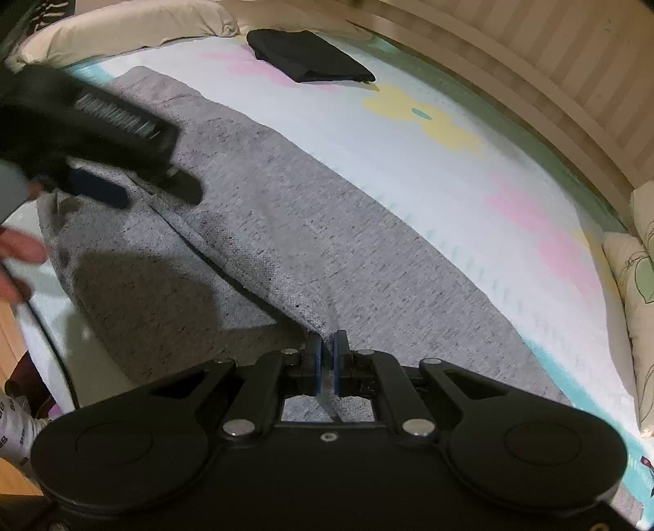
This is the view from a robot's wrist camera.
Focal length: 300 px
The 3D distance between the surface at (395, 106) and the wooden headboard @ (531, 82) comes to 73.7 cm.
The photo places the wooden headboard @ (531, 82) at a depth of 77.7 cm.
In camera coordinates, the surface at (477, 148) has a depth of 56.4 cm.
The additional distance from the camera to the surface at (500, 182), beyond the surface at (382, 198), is 16.8 cm.
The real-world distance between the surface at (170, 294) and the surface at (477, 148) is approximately 63.4 cm.
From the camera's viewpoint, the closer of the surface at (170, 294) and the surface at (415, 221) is the surface at (170, 294).
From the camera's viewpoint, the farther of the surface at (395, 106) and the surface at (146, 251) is the surface at (395, 106).
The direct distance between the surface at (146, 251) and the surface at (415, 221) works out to 26.2 cm.
